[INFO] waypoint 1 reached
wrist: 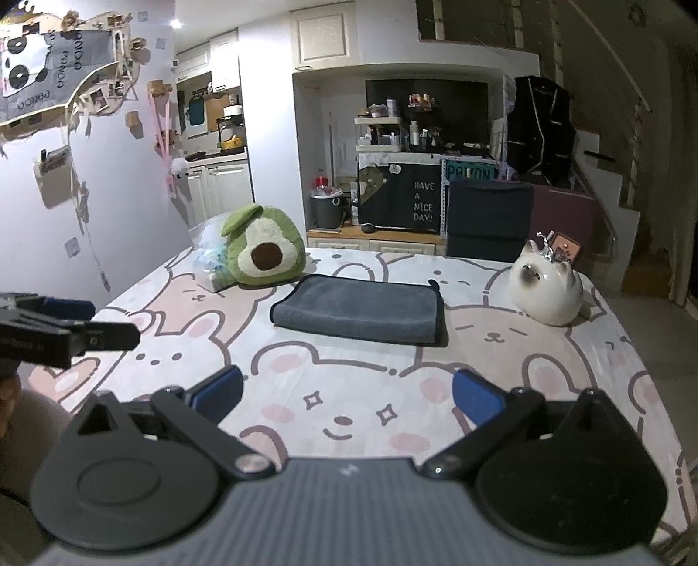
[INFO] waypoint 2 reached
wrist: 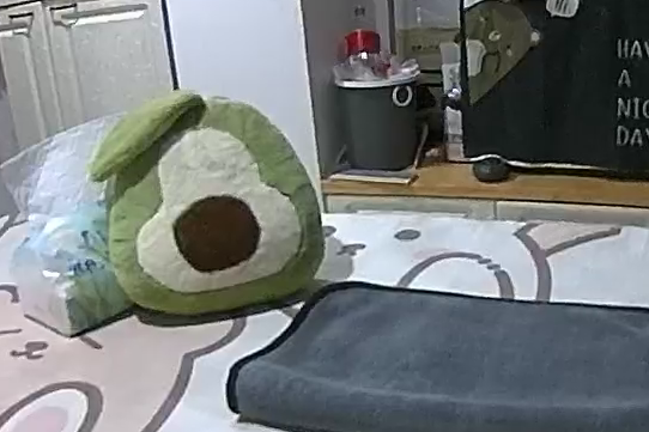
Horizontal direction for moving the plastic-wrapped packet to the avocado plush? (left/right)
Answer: right
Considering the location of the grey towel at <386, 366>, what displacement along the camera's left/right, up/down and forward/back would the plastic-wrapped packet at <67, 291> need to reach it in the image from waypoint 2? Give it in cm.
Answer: 26.3 to the right, then 5.8 down, then 7.9 back
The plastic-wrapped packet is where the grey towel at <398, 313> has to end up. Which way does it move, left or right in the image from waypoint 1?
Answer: left
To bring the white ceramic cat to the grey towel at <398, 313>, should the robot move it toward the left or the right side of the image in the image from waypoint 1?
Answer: left
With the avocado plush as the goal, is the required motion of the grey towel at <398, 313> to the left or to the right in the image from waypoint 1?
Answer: left
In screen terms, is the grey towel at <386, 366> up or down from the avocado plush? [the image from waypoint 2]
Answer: down
